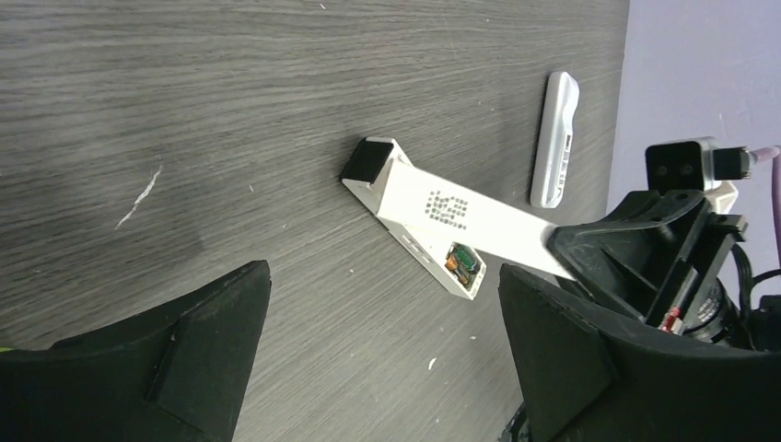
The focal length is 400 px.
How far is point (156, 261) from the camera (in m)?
0.144
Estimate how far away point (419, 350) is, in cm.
29.3
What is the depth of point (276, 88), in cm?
16.9
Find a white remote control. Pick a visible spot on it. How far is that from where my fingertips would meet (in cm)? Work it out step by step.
Where the fingertips would meet: at (381, 271), depth ≈ 14.9 cm
White remote control: at (554, 143), depth ≈ 38.6 cm
Forward = object depth - fingertip depth = 38.6 - 14.9 = 23.7 cm
Right of the fingertips ≈ 16.3 cm
Down from the fingertips ≈ -9.5 cm
Distance = √(forward² + right² + down²) = √(23.7² + 16.3² + (-9.5)²) = 30.3 cm
